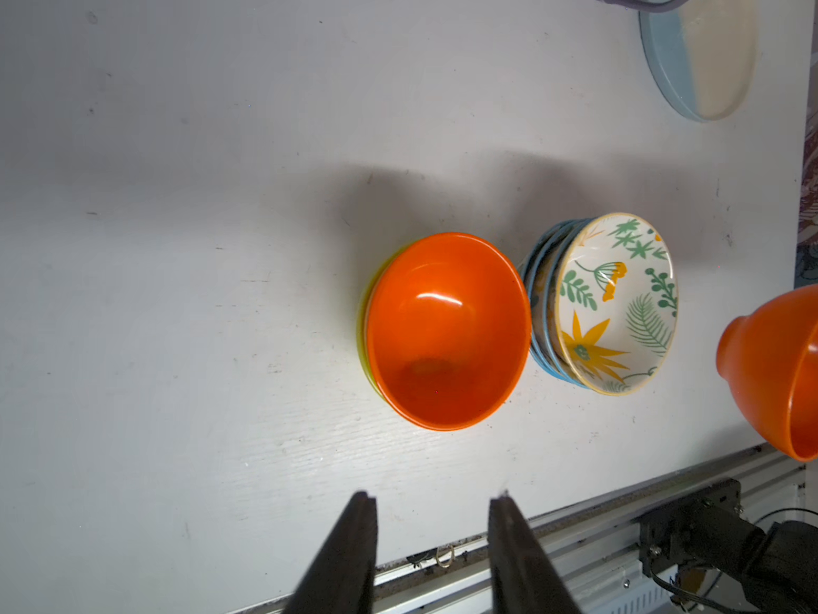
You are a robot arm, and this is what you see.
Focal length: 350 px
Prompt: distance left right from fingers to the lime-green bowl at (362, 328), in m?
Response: 0.043 left

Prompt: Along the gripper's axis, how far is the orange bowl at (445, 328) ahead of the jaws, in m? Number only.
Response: 0.166

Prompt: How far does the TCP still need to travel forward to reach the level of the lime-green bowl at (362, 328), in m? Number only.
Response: 0.115

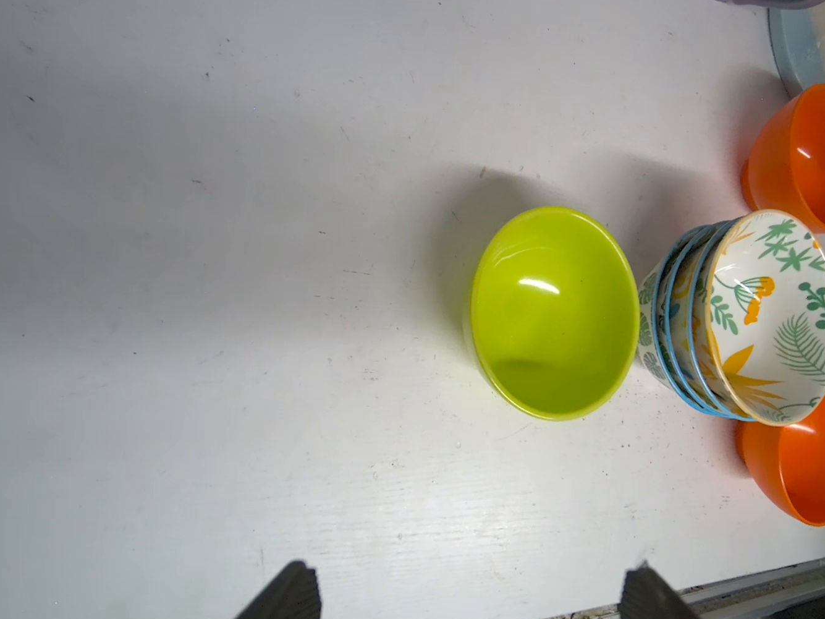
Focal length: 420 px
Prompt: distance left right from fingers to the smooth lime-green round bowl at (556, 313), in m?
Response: 0.053 right

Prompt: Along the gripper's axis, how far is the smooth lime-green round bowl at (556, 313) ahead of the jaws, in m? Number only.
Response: 0.193

